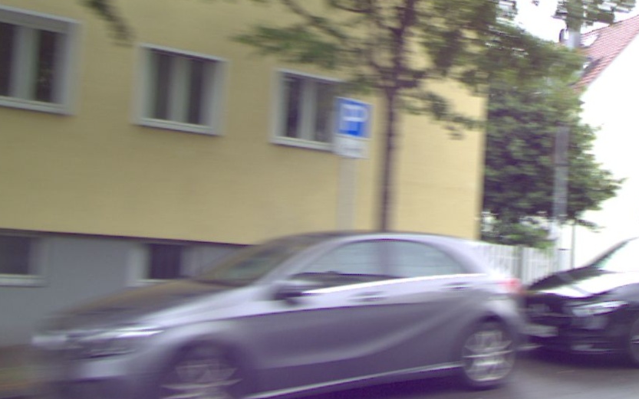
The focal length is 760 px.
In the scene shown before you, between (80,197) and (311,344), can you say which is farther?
(80,197)

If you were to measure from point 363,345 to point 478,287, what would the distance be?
1342 mm

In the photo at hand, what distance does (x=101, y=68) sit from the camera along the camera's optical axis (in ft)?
36.0

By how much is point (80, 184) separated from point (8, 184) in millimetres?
861

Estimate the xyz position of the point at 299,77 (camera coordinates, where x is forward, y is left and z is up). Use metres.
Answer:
(12.23, 0.28, 1.85)

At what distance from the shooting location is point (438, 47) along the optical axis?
10.3m

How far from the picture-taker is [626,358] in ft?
25.4

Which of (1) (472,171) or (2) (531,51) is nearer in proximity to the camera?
(2) (531,51)

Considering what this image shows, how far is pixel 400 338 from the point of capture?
6407mm

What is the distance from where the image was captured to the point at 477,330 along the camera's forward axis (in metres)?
6.80

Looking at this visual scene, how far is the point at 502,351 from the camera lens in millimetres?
6806

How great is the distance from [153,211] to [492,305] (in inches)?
234

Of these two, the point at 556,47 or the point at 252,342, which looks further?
the point at 556,47

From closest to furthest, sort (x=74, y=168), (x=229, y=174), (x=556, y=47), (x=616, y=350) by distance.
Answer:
1. (x=616, y=350)
2. (x=556, y=47)
3. (x=74, y=168)
4. (x=229, y=174)

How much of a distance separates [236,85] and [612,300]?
6.53 meters

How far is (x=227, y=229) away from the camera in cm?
1157

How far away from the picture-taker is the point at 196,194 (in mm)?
11421

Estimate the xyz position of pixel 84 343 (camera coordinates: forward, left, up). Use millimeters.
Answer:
(5523, 1602, -970)

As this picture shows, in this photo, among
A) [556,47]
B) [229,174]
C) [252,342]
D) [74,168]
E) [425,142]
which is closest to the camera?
[252,342]

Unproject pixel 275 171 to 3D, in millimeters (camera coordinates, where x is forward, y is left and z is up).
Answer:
(11870, 640, 415)

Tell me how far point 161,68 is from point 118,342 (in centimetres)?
772

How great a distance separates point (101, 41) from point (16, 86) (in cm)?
123

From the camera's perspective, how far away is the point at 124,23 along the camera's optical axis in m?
11.1
